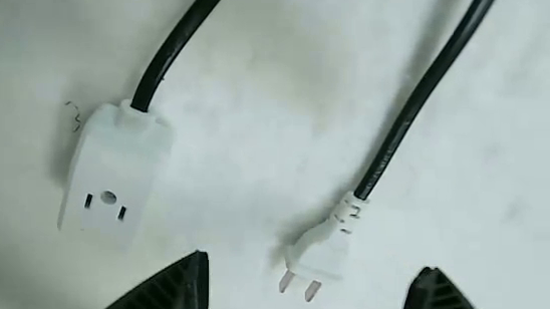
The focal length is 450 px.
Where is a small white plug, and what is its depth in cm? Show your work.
Location: (314, 259)
Opposite edges: (308, 230), (342, 267)
Size in pixels = √((342 − 308)² + (267 − 230)²) = 50 px
True size ≈ 1.9 cm
Depth = focal length × true size ÷ size in pixels = 450 × 1.9 ÷ 50 = 17.1 cm
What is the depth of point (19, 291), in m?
0.221
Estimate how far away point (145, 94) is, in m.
0.135
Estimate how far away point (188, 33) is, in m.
0.126
